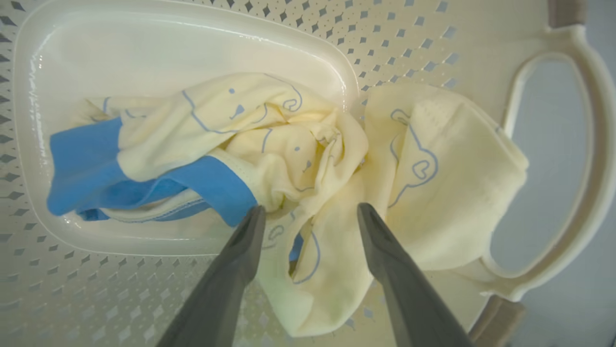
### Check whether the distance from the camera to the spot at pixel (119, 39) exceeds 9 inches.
No.

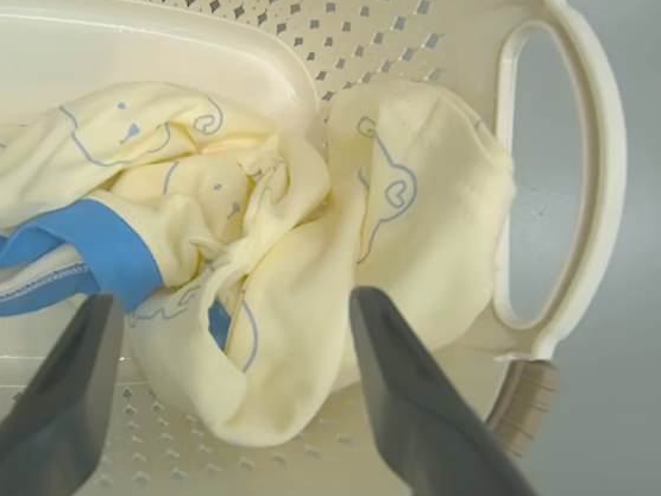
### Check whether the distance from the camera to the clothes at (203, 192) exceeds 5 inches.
Yes.

